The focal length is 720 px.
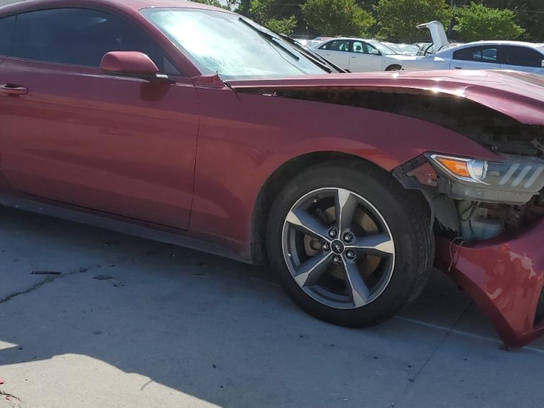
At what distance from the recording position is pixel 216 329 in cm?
329

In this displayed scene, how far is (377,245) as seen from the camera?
3.18 meters

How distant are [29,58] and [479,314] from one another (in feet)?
9.48

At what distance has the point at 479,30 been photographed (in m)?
43.5

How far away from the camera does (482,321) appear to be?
3566mm

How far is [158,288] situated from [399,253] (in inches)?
50.8

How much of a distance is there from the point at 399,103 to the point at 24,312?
202 cm

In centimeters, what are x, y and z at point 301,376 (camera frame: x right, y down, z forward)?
(12, 68, 291)

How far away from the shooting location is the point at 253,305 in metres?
3.59

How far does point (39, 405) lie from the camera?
2579 millimetres

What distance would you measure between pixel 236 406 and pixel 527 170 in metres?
1.51

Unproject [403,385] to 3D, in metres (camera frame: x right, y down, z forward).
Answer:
(0.52, 0.71, 2.89)

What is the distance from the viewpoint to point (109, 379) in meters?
2.80

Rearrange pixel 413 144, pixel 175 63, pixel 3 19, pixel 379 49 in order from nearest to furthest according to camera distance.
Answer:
pixel 413 144 < pixel 175 63 < pixel 3 19 < pixel 379 49

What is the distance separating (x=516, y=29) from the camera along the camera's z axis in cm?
4542

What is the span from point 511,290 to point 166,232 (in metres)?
1.70

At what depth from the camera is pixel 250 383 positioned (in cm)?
284

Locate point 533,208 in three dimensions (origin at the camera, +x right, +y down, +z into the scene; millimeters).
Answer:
(1188, 20, 3318)

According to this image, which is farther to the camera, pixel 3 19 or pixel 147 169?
pixel 3 19

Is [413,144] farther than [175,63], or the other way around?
[175,63]

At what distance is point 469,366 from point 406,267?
0.48 m

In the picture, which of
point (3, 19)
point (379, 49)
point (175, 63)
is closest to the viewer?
point (175, 63)

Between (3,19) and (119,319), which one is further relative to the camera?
(3,19)
